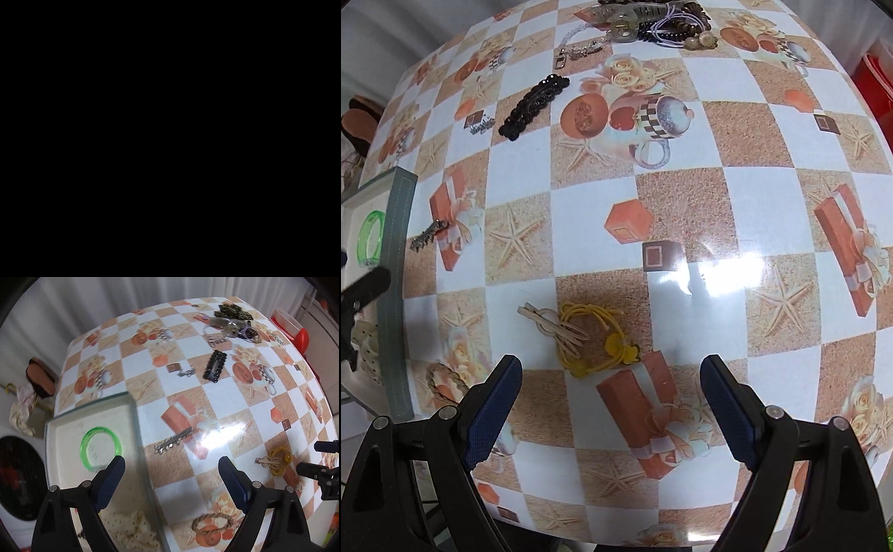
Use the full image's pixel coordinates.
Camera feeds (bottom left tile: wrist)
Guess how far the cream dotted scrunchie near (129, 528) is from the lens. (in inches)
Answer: Roughly 4.6 inches from the viewpoint.
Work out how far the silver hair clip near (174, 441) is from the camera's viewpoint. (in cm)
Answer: Its depth is about 19.5 centimetres.
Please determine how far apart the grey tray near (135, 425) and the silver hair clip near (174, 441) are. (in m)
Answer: It's about 0.066 metres.
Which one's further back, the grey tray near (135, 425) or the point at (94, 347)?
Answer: It would be the point at (94, 347).
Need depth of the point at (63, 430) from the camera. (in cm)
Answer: 21.1 centimetres.
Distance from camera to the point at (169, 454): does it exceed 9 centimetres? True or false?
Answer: True.
